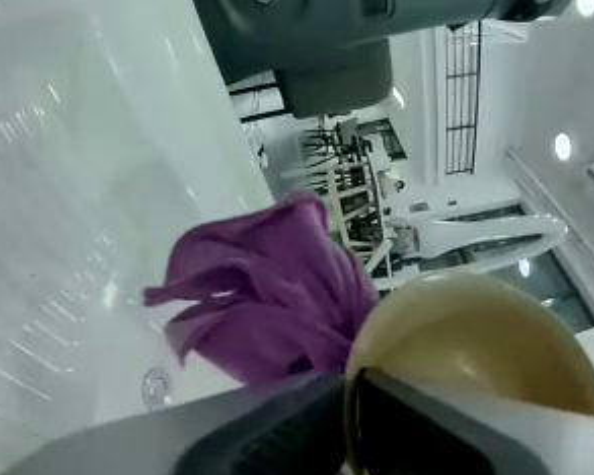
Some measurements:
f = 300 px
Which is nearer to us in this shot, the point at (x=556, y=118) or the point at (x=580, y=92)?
The point at (x=580, y=92)

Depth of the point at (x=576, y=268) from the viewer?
Around 2.90m

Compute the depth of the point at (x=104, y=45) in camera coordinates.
Around 0.17m

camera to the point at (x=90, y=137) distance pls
Around 0.17m

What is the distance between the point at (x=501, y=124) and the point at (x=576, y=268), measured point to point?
Around 2.98m

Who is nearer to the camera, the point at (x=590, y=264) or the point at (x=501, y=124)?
The point at (x=590, y=264)

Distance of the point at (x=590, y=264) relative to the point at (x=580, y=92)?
Around 2.60m

